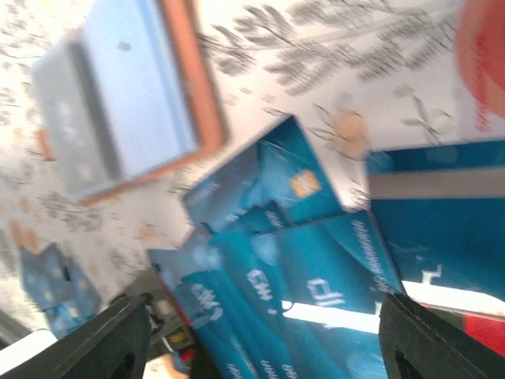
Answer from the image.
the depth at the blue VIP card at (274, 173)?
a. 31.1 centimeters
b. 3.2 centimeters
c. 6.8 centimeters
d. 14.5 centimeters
d. 14.5 centimeters
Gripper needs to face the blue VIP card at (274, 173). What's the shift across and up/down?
0.2 centimeters right, 1.7 centimeters up
